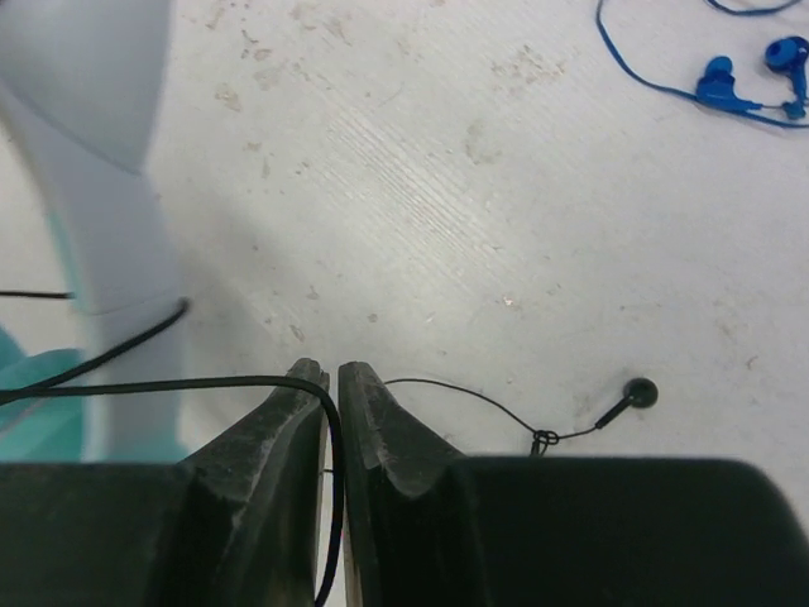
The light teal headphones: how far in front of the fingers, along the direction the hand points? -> 0.028 meters.
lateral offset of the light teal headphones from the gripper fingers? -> Left: 0.055 meters.
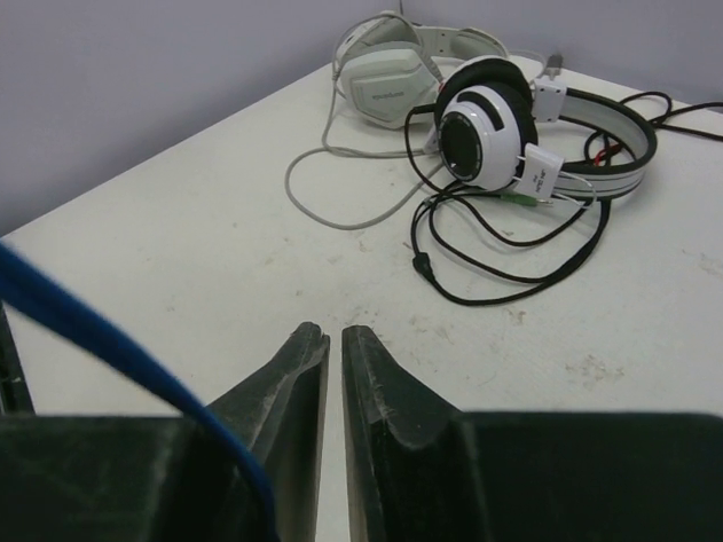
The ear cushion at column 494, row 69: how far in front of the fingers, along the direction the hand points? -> 0.375 meters.
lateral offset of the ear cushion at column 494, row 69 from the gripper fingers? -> Right: 0.149 meters.
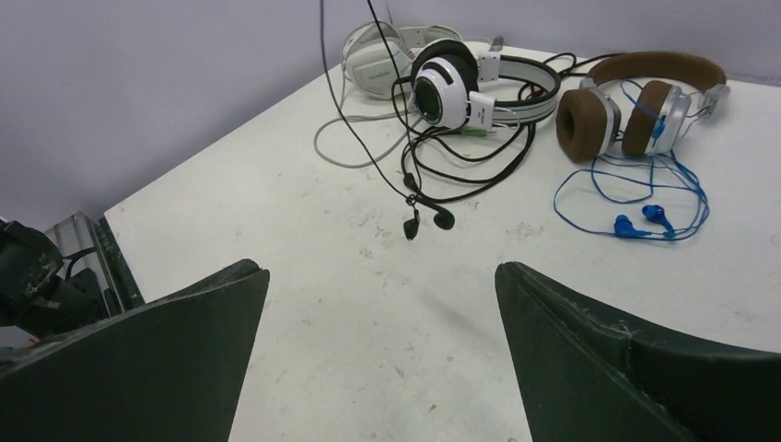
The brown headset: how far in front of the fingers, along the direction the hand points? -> 0.273 meters.
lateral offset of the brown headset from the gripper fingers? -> Right: 0.217 meters.
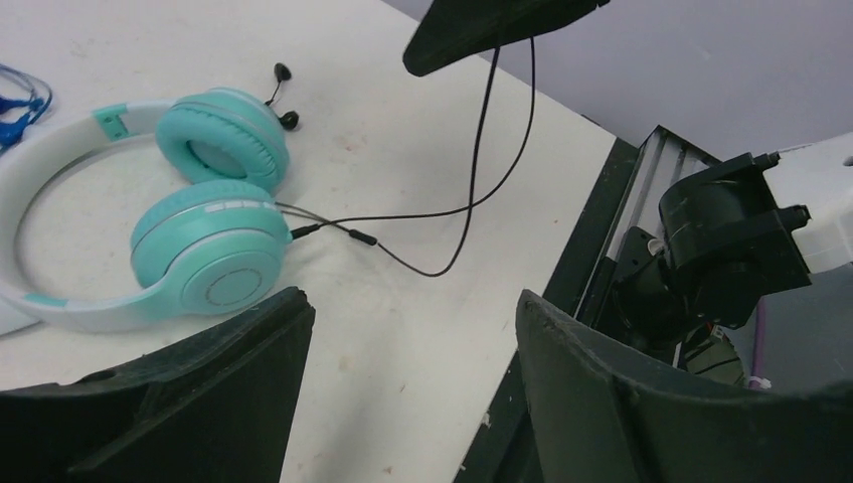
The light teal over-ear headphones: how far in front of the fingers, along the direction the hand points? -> 0.070 meters.
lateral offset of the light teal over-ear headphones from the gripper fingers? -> Left: 0.111 meters.
